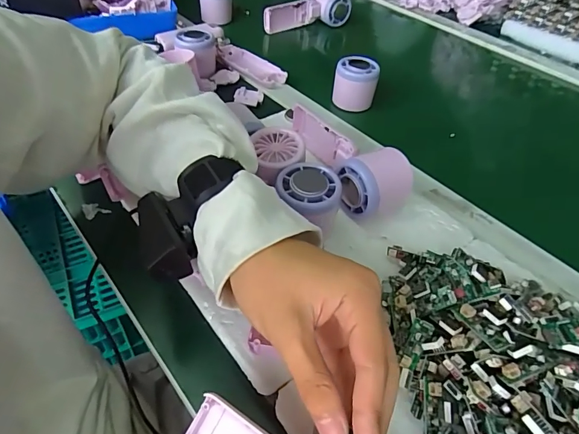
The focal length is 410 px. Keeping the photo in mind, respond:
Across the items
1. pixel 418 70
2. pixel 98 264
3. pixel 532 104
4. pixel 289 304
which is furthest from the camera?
pixel 418 70

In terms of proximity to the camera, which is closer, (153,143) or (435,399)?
(435,399)

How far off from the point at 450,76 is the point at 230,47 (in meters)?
0.53

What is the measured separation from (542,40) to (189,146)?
0.73m

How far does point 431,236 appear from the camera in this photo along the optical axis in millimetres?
391

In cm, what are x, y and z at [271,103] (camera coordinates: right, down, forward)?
(-2.6, -15.6, 56.7)

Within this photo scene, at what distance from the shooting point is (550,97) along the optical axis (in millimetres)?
783

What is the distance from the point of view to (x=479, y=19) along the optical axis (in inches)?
31.05

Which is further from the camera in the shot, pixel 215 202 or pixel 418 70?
pixel 418 70

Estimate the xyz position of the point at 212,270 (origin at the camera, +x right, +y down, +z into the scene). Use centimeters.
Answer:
(-4.8, 3.4, 25.5)

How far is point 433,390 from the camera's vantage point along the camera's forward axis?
0.872ft

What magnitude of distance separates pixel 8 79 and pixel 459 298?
13.01 inches

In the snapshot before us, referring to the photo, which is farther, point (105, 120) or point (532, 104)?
point (532, 104)

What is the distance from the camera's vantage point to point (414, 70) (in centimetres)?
100.0

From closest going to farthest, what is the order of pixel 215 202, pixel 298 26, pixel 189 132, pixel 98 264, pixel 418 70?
pixel 215 202, pixel 189 132, pixel 98 264, pixel 298 26, pixel 418 70

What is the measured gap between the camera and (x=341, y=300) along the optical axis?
0.722ft

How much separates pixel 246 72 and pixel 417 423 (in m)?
0.48

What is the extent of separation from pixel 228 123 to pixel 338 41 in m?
0.55

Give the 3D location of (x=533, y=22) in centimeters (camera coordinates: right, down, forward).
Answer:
(43.2, -34.5, 74.1)

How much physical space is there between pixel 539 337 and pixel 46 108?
0.36 m

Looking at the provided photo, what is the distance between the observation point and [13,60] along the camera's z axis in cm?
24.6

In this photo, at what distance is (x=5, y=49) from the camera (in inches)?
9.58

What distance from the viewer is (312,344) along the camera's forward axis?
0.722 feet
